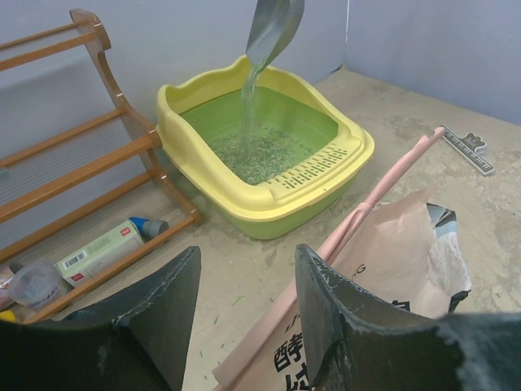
**Any idea how wide the box located at (91, 260) is? Give it in inches. Just the number.**
1.7

**Checking: how far is the grey metal scoop located at (278, 18) from my camera right now? Give it in inches. Just the number.**
17.8

**Can you measure the box located at (91, 260) to the grey metal scoop located at (278, 18)? Give it in inches. Just the number.**
17.1

